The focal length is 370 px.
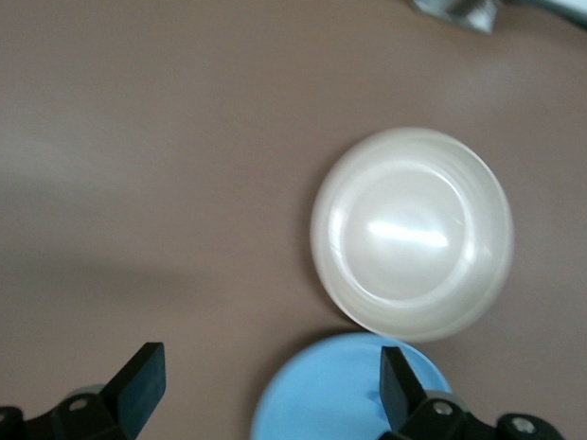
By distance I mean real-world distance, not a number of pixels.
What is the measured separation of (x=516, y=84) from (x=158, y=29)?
1.166 feet

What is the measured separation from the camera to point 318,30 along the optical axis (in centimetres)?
34.4

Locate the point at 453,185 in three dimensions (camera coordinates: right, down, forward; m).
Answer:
(0.159, -0.034, 0.363)

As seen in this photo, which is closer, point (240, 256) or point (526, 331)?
point (240, 256)

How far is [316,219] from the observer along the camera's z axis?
0.338 metres

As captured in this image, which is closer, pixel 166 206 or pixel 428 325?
pixel 166 206

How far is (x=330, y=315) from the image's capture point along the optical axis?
35.3cm

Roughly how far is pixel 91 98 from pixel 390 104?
271 mm

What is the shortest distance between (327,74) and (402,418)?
0.306 m

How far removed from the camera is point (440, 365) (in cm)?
37.3

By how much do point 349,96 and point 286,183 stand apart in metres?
0.104

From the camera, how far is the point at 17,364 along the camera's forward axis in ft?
1.022

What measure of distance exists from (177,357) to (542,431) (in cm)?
30.2

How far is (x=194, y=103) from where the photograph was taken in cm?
32.9

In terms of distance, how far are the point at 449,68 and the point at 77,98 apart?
34.8cm

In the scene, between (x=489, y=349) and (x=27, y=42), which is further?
(x=489, y=349)

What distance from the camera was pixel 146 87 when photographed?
32.2 centimetres

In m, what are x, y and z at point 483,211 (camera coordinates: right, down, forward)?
(0.187, -0.008, 0.358)

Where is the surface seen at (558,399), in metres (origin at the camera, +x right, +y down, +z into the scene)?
(0.291, 0.198, 0.395)

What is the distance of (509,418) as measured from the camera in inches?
3.83

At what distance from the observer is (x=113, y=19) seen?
0.317 meters
